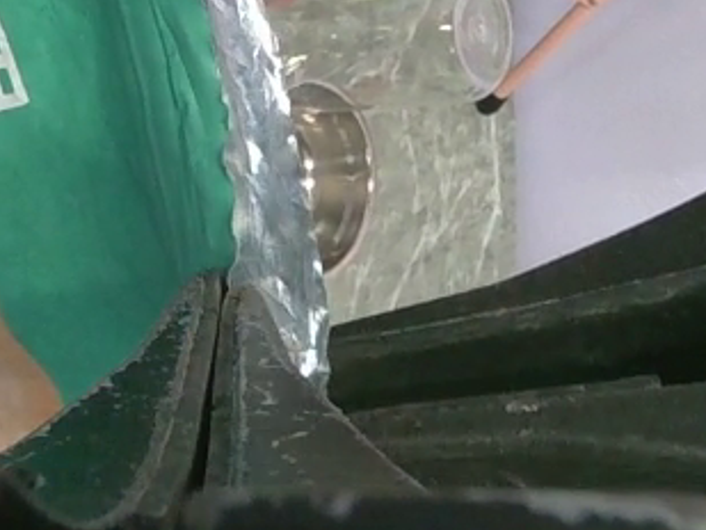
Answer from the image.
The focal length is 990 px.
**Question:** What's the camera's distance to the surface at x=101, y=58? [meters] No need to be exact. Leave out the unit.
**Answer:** 0.15

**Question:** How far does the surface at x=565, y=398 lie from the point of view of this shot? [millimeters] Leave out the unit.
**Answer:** 146

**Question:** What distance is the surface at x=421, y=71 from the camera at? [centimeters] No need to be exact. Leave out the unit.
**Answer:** 81

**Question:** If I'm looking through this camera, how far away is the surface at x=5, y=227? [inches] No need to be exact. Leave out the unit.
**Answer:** 7

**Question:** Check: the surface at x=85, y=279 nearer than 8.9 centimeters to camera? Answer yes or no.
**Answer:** No

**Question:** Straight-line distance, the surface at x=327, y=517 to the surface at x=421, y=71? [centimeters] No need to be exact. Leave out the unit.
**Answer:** 79

